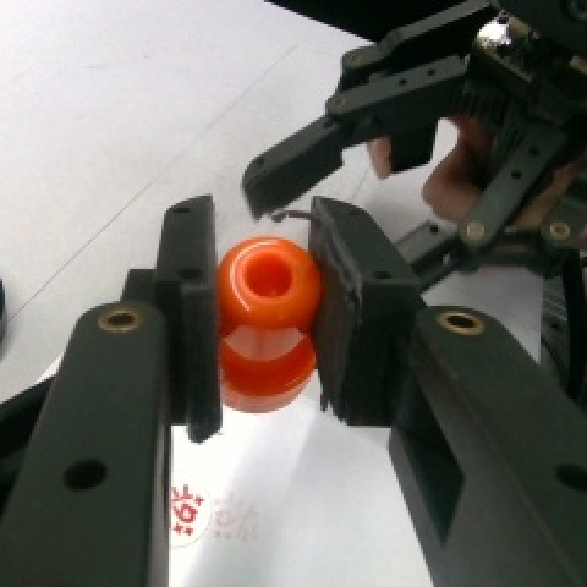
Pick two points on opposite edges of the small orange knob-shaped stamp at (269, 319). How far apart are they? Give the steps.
Real span ≈ 3.4 cm
Edge pixels: (269, 238), (269, 409)
Span in the image = 409 - 238 = 171 px
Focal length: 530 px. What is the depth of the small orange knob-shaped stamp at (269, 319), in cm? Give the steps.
Depth = focal length · real span / span in the image = 530 · 3.4 / 171 = 10.5 cm
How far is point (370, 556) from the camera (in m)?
0.168
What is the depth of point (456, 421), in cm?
6.3
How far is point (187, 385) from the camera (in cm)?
8.4
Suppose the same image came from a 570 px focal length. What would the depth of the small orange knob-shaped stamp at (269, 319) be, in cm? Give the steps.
Depth = focal length · real span / span in the image = 570 · 3.4 / 171 = 11.3 cm
